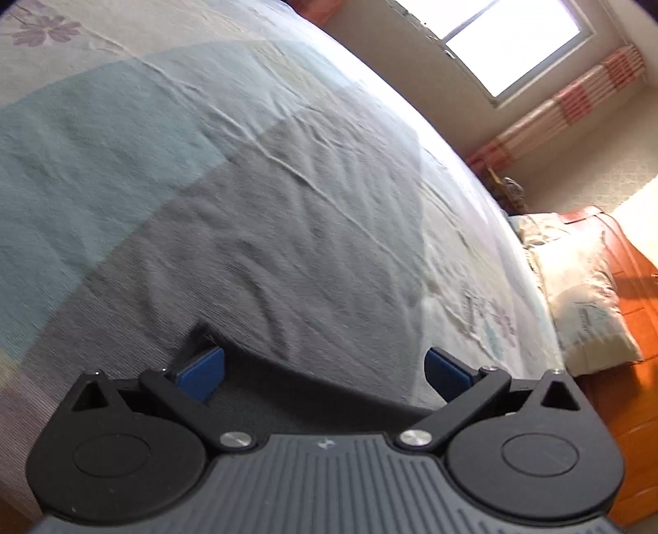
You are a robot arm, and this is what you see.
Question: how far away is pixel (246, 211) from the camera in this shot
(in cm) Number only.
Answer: 22

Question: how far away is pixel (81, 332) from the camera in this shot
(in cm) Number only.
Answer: 11

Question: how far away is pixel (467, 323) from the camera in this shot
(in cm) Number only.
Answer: 38

